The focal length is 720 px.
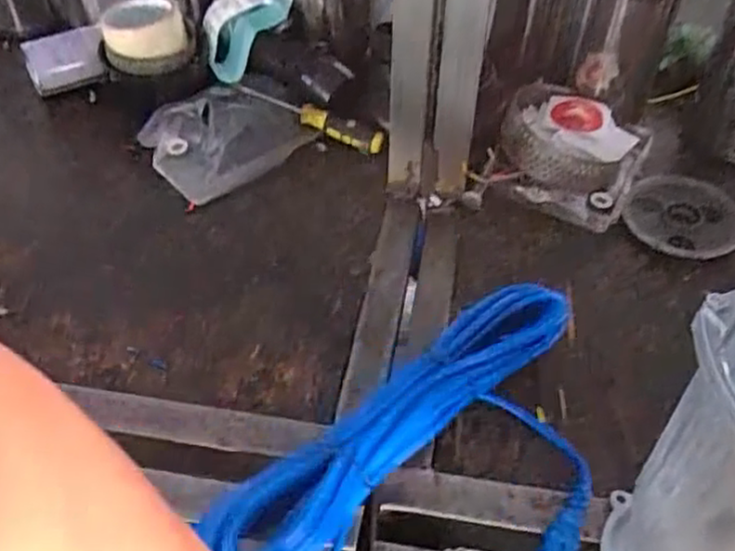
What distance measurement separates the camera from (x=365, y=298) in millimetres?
695

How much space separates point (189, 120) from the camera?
2.817 ft

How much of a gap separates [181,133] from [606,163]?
485mm

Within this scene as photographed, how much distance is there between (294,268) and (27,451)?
0.47 meters

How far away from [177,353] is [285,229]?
0.20 m

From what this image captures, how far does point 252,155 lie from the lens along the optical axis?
2.776 ft

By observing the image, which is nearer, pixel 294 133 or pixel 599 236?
pixel 599 236

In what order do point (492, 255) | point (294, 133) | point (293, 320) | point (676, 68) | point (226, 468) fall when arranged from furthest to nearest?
point (676, 68) > point (294, 133) > point (492, 255) > point (293, 320) > point (226, 468)

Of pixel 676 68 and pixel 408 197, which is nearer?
pixel 408 197

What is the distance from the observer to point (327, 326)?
2.216 ft

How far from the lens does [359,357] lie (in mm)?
641

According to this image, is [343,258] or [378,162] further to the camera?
[378,162]

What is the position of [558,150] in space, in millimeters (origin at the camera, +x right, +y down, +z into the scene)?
(203, -131, 772)

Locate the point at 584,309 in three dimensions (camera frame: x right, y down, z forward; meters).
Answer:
(0.222, 0.036, 0.738)

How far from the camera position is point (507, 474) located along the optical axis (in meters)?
0.56

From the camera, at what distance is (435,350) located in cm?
60.0

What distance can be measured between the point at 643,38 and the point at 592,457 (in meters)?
0.45

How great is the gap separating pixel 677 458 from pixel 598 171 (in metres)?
0.45

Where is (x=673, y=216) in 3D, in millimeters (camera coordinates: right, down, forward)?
(326, -63, 775)

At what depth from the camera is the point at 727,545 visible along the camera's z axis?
37.9 cm

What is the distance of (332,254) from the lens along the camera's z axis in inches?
29.71

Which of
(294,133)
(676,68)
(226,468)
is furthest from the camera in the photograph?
(676,68)

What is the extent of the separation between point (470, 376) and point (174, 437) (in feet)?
0.81
